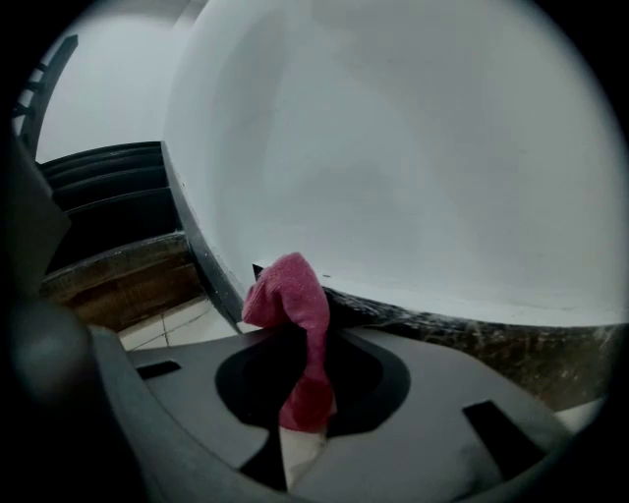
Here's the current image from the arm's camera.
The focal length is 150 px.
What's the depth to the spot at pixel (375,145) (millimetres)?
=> 78
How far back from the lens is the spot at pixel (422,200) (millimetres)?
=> 73
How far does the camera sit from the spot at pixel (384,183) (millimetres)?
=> 82
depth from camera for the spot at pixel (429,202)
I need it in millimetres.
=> 71
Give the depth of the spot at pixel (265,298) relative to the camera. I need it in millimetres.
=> 97
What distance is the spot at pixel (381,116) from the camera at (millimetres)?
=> 70
